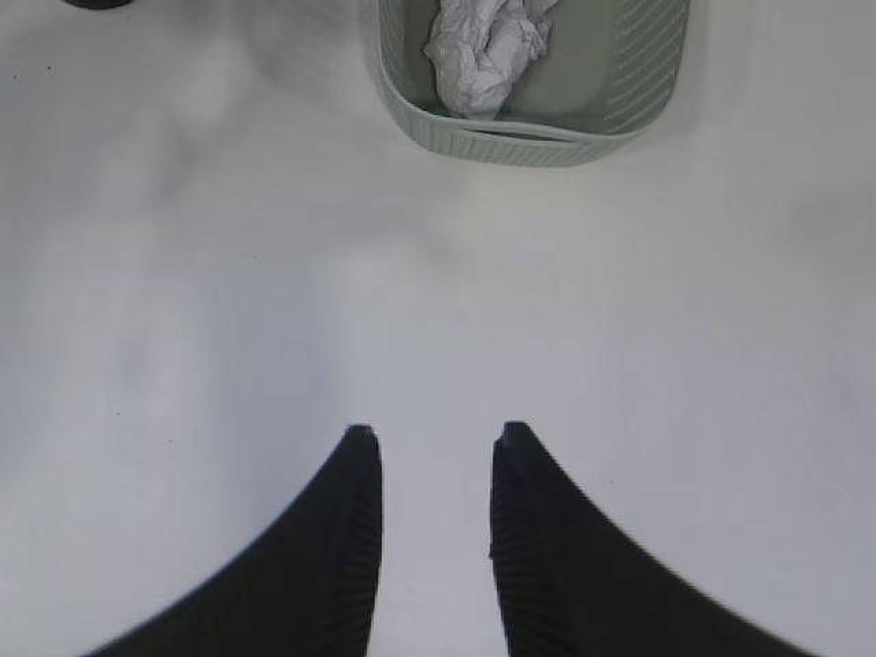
Looking at the wrist camera feed, what's the up/down separation between the basket at pixel column 604, row 81 and the gripper's pointing line?
0.026 m up
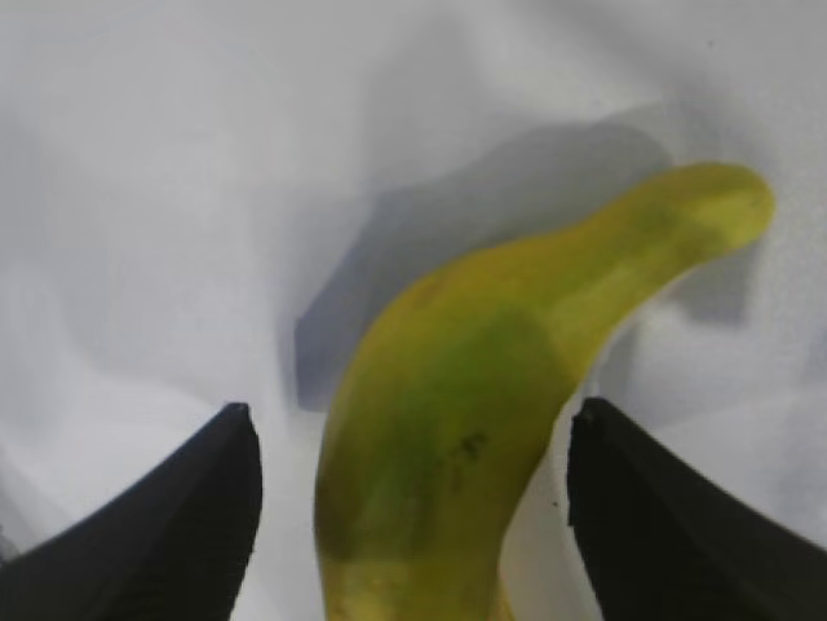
Looking at the wrist camera feed, what's the up/down separation between the banana at pixel column 460, row 378 and the gripper's pointing line?
0.022 m up
